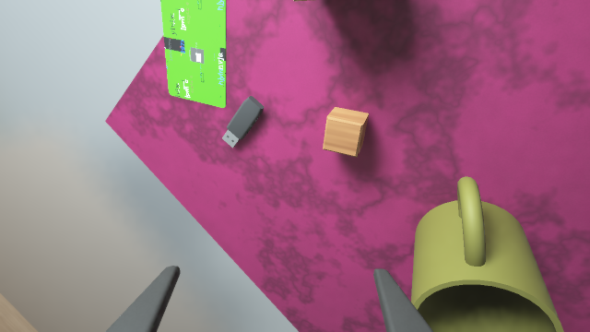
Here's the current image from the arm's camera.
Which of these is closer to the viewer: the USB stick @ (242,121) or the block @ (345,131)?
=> block
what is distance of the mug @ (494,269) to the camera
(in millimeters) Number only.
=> 167
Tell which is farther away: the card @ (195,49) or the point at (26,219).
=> point at (26,219)
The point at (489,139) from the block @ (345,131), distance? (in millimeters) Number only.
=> 89
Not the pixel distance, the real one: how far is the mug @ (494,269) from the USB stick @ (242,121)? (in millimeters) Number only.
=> 188
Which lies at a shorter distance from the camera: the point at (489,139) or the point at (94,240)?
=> point at (489,139)
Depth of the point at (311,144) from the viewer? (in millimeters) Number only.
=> 248
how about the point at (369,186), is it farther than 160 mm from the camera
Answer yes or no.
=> yes
